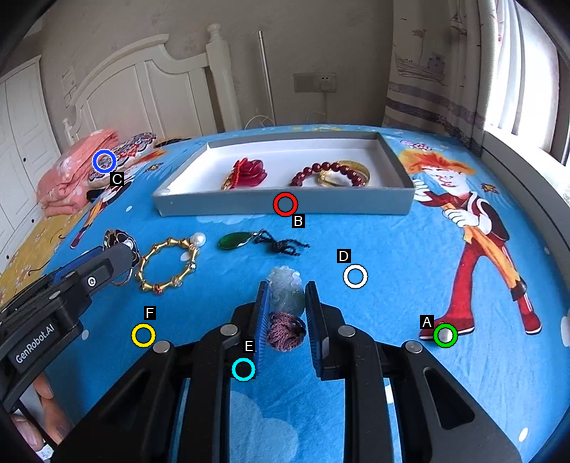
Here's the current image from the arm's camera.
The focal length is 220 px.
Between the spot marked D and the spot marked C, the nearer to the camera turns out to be the spot marked D.
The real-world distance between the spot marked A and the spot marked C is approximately 110.8 cm.
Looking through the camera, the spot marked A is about 10.6 cm away.
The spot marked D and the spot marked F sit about 18.2 cm from each other.
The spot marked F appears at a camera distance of 14.1 cm.
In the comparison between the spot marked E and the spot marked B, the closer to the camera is the spot marked E.
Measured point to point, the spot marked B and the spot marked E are 17.2 cm apart.
